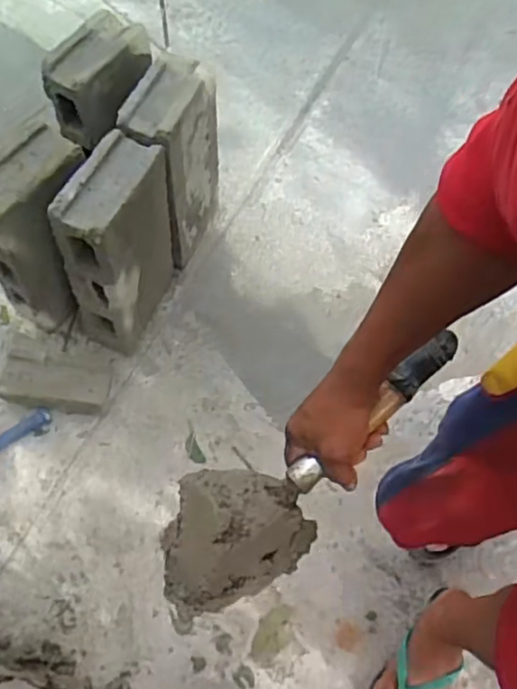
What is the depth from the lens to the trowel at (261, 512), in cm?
64.2
